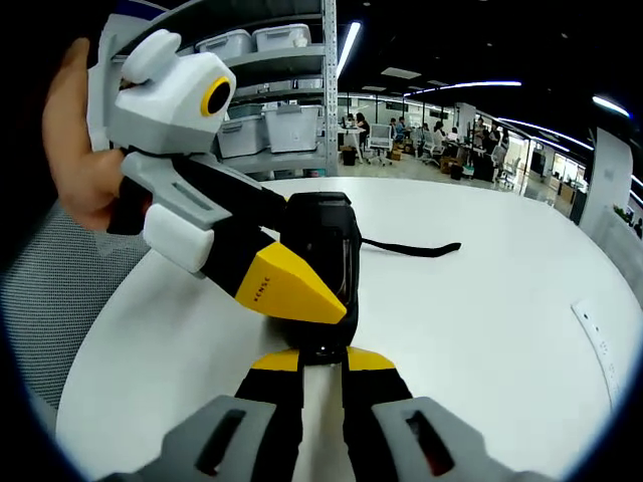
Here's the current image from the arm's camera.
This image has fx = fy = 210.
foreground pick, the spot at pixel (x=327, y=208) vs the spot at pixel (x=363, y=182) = The spot at pixel (x=327, y=208).
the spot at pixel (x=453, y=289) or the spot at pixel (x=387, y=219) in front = The spot at pixel (x=453, y=289).
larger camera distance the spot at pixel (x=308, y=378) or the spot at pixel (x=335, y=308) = The spot at pixel (x=308, y=378).
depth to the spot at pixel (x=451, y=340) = 0.13 meters.
